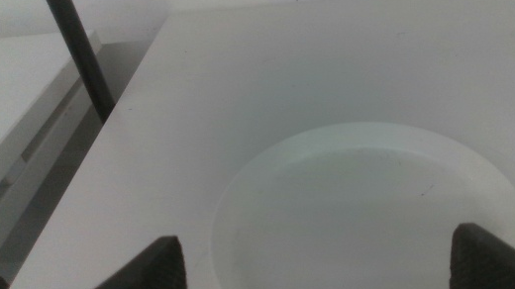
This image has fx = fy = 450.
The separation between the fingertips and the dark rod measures 358 millimetres.
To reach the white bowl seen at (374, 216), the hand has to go right.
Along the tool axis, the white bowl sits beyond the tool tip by 152 millimetres.
